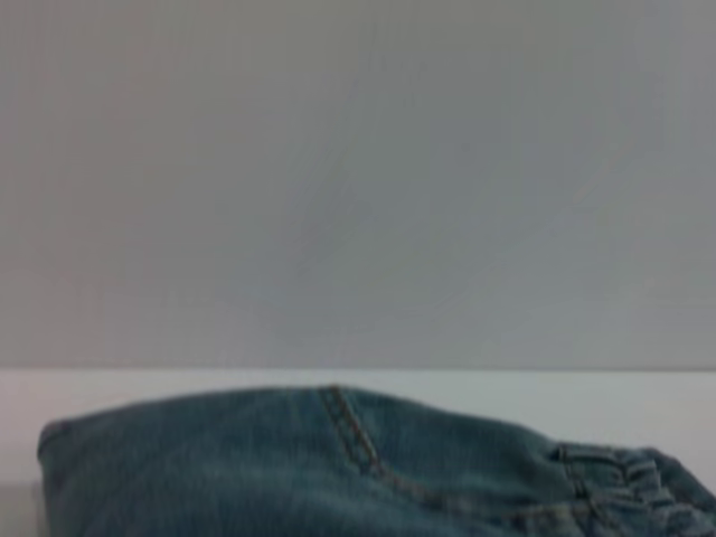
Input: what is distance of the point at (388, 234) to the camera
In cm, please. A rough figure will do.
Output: 43 centimetres
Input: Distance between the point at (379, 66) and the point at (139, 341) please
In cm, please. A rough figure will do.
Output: 20 centimetres
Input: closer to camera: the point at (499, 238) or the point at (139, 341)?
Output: the point at (139, 341)
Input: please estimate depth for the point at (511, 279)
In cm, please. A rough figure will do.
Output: 49 centimetres
